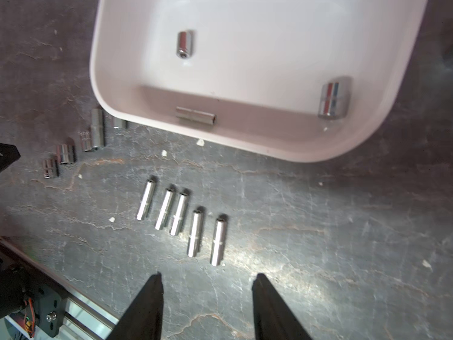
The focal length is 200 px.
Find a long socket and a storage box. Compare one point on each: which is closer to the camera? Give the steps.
Long socket: at (195, 115), depth ≈ 22.7 cm
Storage box: at (98, 68), depth ≈ 19.8 cm
Comparison: 19.8 < 22.7
Closer: storage box
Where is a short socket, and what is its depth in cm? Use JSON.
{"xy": [184, 43], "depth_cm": 22.7}
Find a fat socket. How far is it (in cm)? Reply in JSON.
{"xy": [335, 98], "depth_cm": 17.1}
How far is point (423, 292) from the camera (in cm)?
16.6
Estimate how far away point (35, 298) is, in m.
0.32
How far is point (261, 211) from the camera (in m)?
0.21
